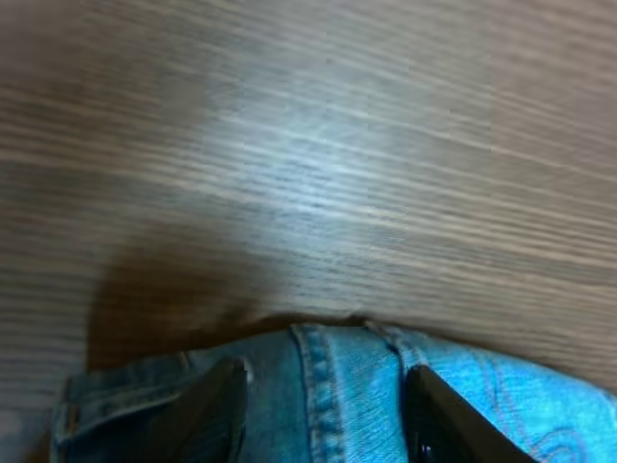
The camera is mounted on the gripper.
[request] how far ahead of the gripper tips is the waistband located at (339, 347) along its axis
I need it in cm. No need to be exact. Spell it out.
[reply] Four centimetres.
